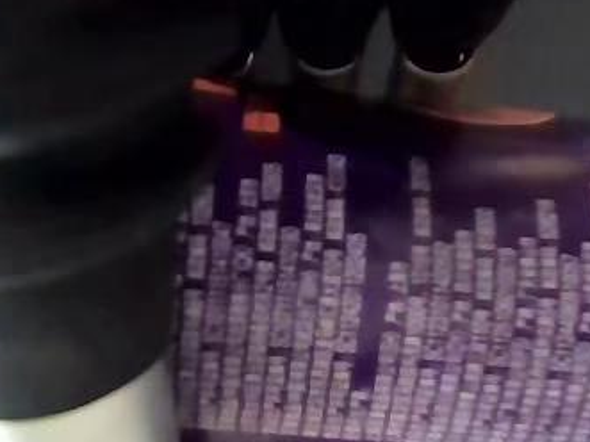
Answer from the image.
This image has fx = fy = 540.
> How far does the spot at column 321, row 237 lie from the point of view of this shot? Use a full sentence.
The spot at column 321, row 237 has a depth from the camera of 7.8 centimetres.
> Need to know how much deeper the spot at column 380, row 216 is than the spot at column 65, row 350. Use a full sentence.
The range offset of the spot at column 380, row 216 beyond the spot at column 65, row 350 is 2.3 centimetres.
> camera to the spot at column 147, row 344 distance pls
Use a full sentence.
The distance from the camera to the spot at column 147, row 344 comes out to 6.3 centimetres.
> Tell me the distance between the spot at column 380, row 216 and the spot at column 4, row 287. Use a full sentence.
As the crow flies, the spot at column 380, row 216 to the spot at column 4, row 287 is 5.0 centimetres.
